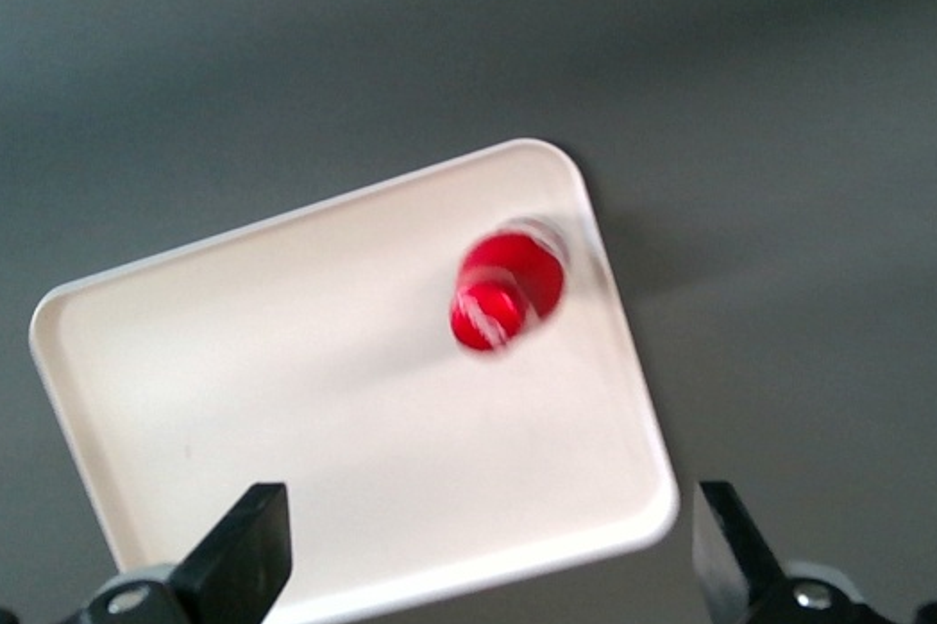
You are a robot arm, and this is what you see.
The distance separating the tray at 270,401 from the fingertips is 32.9 centimetres.
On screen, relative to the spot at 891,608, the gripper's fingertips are higher.
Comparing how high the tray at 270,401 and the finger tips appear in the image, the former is higher.
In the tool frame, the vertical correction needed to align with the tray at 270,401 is 7.5 centimetres down.
